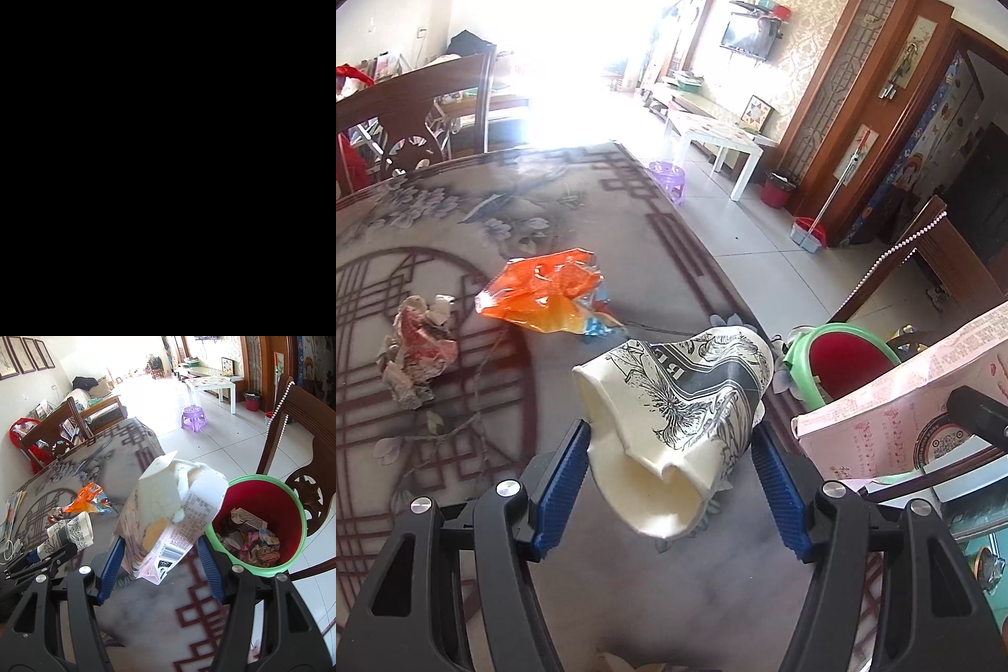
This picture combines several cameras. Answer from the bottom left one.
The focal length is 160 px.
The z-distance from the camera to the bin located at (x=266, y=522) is 40.7 centimetres.
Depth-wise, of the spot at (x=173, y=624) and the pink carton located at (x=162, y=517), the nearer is the pink carton located at (x=162, y=517).
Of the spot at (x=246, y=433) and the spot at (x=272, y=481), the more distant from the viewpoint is the spot at (x=246, y=433).
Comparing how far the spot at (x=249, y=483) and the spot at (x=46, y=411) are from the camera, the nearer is the spot at (x=249, y=483).
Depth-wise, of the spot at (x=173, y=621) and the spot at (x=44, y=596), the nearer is the spot at (x=44, y=596).
